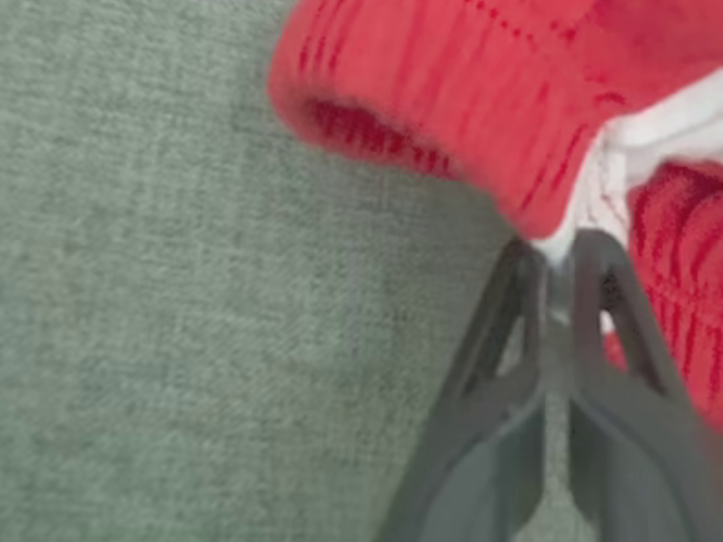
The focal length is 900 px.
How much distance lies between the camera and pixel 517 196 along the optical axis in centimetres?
9.9

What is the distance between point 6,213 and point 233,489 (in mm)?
45

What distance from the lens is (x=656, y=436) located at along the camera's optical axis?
7.3 centimetres

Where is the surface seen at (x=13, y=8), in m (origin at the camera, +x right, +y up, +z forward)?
(-0.046, 0.036, 0.130)

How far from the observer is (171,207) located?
127 millimetres

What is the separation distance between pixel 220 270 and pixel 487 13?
51mm

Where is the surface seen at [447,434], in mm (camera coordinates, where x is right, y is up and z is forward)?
(8, -14, 78)

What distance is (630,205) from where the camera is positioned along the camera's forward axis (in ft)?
0.394

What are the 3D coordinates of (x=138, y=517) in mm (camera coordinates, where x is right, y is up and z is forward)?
(-26, -30, 116)

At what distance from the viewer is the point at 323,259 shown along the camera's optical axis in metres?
0.129

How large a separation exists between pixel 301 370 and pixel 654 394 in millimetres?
57

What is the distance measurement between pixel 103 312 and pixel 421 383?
42mm

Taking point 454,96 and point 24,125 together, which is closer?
point 454,96

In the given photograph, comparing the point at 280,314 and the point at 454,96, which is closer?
the point at 454,96

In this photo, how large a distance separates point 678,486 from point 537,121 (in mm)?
47

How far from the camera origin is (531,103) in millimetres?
99

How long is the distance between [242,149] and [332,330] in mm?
29

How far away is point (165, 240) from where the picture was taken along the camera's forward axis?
0.411 feet

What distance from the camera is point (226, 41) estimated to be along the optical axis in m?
0.136

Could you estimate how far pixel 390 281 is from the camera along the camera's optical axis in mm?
131
